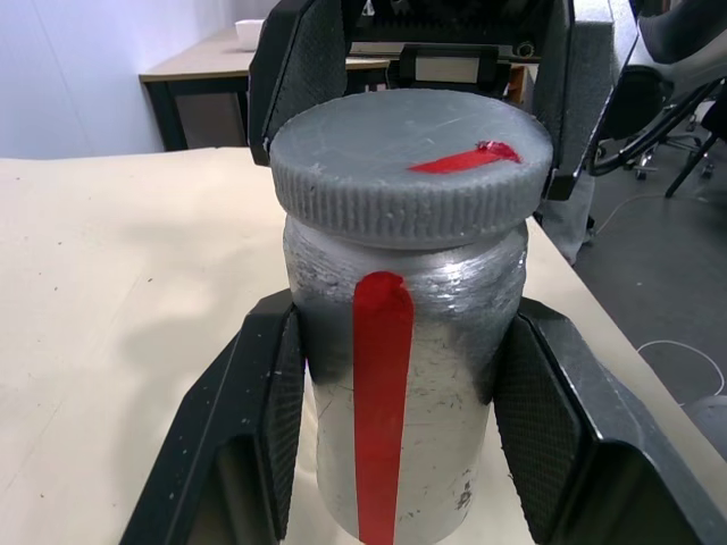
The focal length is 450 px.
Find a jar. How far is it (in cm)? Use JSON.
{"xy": [398, 375], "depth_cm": 7.5}
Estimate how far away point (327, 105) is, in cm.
8.6
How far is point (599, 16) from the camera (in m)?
0.082
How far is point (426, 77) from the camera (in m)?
0.142
